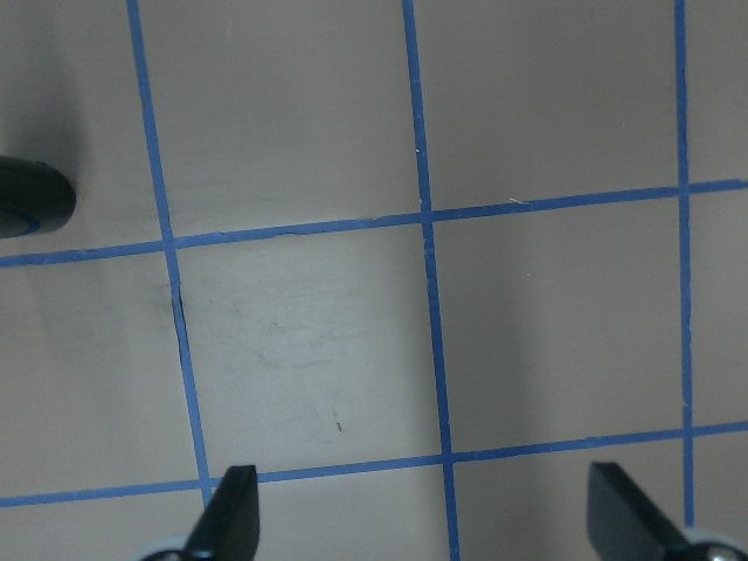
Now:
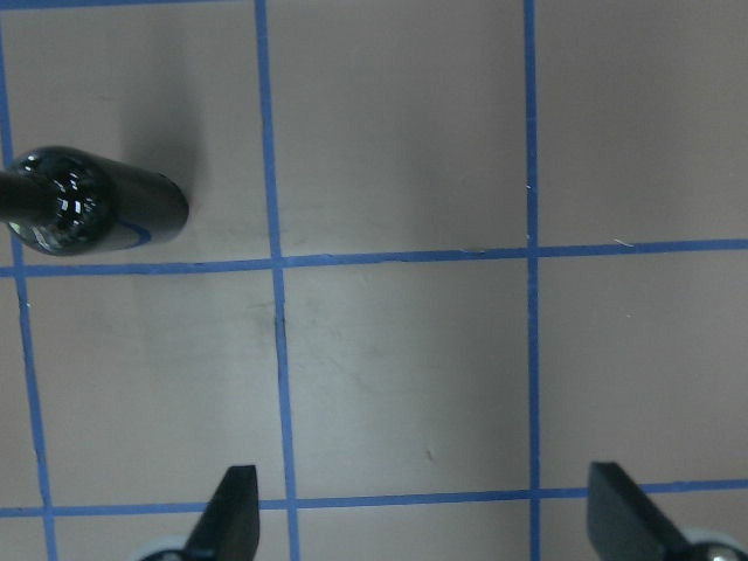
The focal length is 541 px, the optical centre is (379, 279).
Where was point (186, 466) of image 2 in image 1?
[97, 453]
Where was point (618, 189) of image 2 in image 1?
[508, 148]
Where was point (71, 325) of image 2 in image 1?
out of view
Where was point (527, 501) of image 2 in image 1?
[440, 466]
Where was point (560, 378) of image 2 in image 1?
[464, 341]
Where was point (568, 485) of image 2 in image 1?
[480, 448]
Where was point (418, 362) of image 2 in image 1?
[321, 335]
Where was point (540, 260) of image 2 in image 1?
[435, 224]
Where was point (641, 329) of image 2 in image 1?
[541, 287]
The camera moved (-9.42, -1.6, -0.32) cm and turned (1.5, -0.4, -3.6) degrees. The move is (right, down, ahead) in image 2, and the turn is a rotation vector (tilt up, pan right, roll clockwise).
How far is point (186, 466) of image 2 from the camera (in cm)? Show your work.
In image 1: (97, 453)
Lens distortion: small
With the camera's turn undone = (97, 453) rotated by (-1.5, 0.4, 3.6) degrees = (89, 450)
Shift in x = 89 - 186 = -97 px
Pixels from centre = 89 - 379 = -290 px
Depth = (focal length * move right - pixels from centre * move ahead) / shift = (541 * (-9.42) - (-290) * (-0.32)) / (-97) = (-5096.22 - 92.8) / (-97) = -5189.02 / (-97) = 53.5 cm
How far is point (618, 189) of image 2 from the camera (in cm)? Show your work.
In image 1: (508, 148)
Lens distortion: small
With the camera's turn undone = (508, 148) rotated by (-1.5, 0.4, 3.6) degrees = (519, 171)
Shift in x = 519 - 618 = -99 px
Pixels from centre = 519 - 379 = 140 px
Depth = (focal length * move right - pixels from centre * move ahead) / shift = (541 * (-9.42) - 140 * (-0.32)) / (-99) = (-5096.22 - (-44.8)) / (-99) = -5051.42 / (-99) = 51.0 cm
